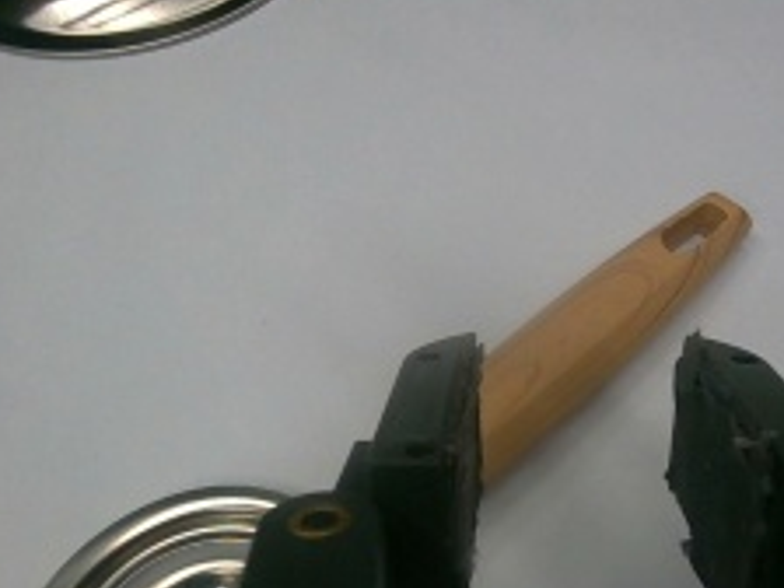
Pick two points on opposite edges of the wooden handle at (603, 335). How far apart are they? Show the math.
True size ≈ 2.2 cm
Opposite edges: (566, 292), (628, 363)
Apparent size = √((628 − 566)² + (363 − 292)²) = 94 px
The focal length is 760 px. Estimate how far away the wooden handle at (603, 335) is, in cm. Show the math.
Distance from the camera = focal length × true size / apparent size = 760 × 2.2 / 94 = 17.8 cm
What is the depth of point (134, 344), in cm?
19.4
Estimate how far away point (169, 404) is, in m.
0.186
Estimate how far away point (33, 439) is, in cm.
18.1
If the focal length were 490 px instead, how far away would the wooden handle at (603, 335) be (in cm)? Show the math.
Distance from the camera = focal length × true size / apparent size = 490 × 2.2 / 94 = 11.5 cm
